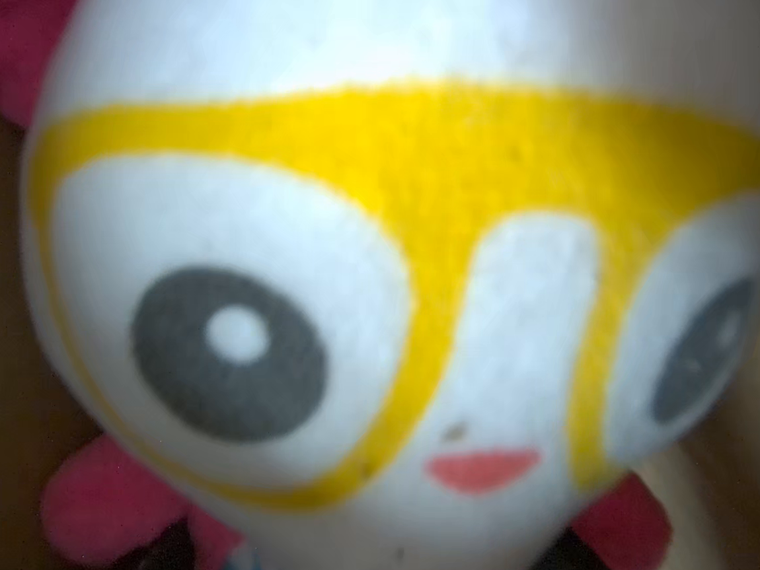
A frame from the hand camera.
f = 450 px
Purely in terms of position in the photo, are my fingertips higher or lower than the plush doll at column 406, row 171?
Lower
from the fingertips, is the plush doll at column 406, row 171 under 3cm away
No
